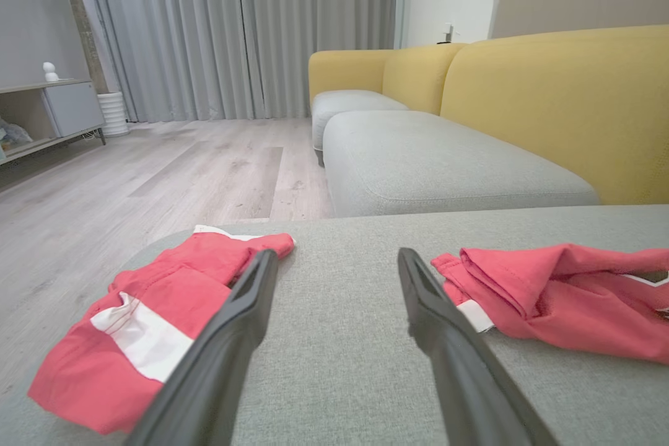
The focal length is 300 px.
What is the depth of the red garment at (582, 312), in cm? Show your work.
Real size ≈ 7.7 cm
Opposite edges: (581, 349), (586, 247)
Size in the image = √((586 - 581)² + (349 - 247)²) = 102 px
Depth = focal length · real size / size in the image = 300 · 7.7 / 102 = 22.6 cm
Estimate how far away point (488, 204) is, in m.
0.63
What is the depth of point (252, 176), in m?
1.75
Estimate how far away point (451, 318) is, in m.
0.07
